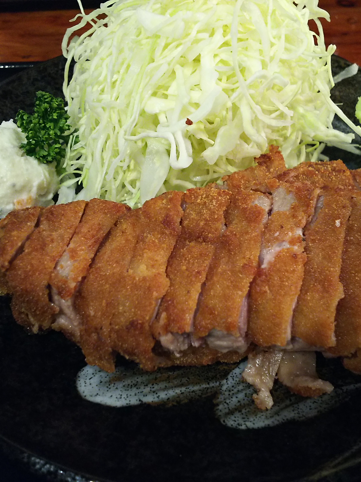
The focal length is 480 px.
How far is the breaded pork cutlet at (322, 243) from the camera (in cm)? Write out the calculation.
Edge pixels: (315, 162), (328, 348)
Real size ≈ 7.9 cm
Size in pixels = sqrt((328 - 315)^2 + (348 - 162)^2) = 186 px
Distance from the camera = focal length * real size / size in pixels = 480 * 7.9 / 186 = 20.4 cm
